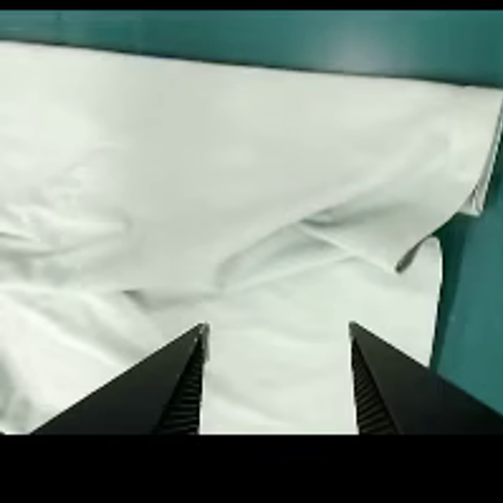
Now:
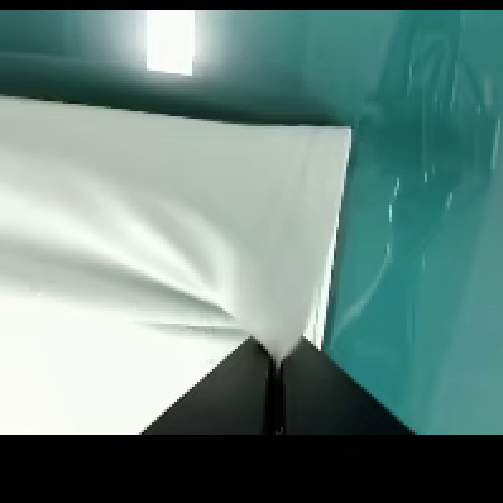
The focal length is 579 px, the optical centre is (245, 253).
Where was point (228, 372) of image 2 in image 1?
on the gripper
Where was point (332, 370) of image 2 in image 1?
on the gripper
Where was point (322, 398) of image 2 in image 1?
on the gripper
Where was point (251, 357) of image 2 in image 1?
on the gripper
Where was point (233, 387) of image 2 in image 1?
on the gripper
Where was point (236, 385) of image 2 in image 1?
on the gripper
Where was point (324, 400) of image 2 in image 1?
on the gripper
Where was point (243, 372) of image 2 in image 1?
on the gripper
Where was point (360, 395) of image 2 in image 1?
on the gripper
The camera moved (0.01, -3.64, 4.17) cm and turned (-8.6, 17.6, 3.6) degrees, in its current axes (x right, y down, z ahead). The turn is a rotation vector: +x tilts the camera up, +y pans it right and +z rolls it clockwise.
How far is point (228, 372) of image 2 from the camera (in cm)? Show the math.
Match in image 1: it moves with the camera, so can't triangulate
Depth ~ 13.0 cm
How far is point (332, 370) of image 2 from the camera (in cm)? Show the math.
Match in image 1: it moves with the camera, so can't triangulate
Depth ~ 13.5 cm
